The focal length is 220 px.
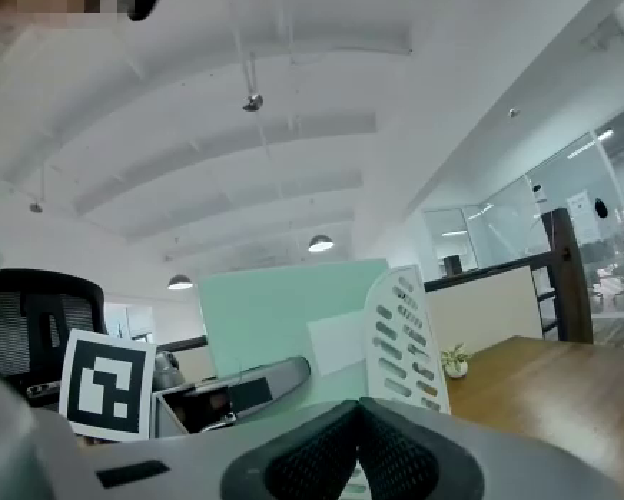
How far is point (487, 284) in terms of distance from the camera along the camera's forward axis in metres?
0.63

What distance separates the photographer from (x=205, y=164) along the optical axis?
343.3 centimetres

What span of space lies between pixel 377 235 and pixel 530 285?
3896 millimetres

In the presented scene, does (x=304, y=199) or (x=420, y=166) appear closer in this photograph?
(x=420, y=166)

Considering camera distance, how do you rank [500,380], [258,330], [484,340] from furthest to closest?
[484,340], [500,380], [258,330]

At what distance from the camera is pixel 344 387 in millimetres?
193

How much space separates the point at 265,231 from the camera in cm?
563.1

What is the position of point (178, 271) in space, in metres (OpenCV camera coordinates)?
(-3.699, 0.471, 5.750)

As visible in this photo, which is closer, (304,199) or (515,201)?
(515,201)

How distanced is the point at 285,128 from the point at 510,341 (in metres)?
3.59

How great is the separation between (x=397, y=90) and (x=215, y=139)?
2.54 metres

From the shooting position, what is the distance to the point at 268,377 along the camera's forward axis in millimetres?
159

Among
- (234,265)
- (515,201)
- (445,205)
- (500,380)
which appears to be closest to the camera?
(500,380)

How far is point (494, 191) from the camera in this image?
9.673 ft

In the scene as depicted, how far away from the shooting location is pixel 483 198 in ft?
10.56

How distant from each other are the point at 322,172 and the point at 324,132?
991mm

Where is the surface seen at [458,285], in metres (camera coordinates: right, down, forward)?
(0.509, 0.112, 0.636)

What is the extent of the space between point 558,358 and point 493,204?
3997 millimetres

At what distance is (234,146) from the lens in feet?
10.60

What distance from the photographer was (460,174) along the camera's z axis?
9.254 feet

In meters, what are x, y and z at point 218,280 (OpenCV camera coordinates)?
(-0.094, 0.027, 0.213)

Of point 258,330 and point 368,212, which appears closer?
point 258,330

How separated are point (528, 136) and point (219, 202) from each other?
5.37m
